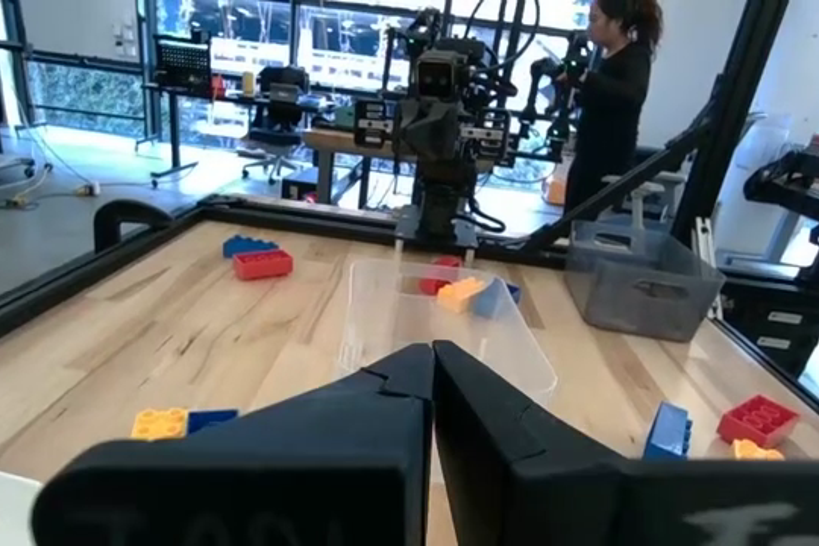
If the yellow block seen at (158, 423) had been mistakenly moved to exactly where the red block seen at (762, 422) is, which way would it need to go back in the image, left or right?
left
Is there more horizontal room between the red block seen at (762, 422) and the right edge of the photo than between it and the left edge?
no
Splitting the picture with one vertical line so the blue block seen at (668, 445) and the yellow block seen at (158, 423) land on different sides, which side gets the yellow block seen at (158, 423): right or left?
left
